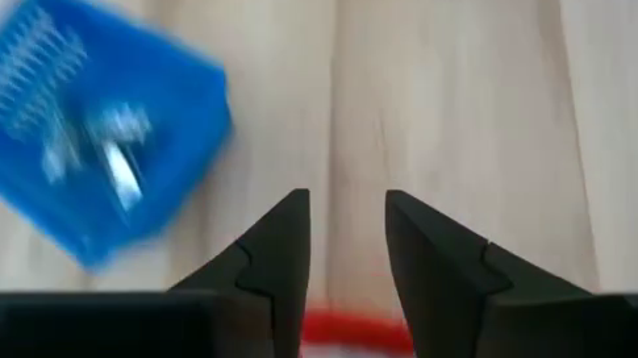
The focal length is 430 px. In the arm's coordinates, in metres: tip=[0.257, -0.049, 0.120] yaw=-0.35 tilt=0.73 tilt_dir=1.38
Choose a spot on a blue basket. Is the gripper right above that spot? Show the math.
Blue basket: at (63, 49)
Going straight down, the gripper lands at: (364, 259)
Offset right in the image: about -0.192 m
Offset up in the image: about 0.136 m
Image right, in the arm's axes = (cos(yaw), sin(yaw)) = (cos(-0.35), sin(-0.35)) = (0.939, -0.343)
Image up, in the arm's axes = (-sin(yaw), cos(yaw)) = (0.343, 0.939)
Move = offset right * image right + offset up * image up = -0.192 * (0.939, -0.343) + 0.136 * (0.343, 0.939) = (-0.134, 0.194) m
Target = tip + move = (0.257, -0.049) + (-0.134, 0.194) = (0.123, 0.145) m
Distance to move = sqrt((-0.134)^2 + 0.194^2) = 0.236 m
Lined up (within 0.02 m)? 0.236 >= 0.02, so no
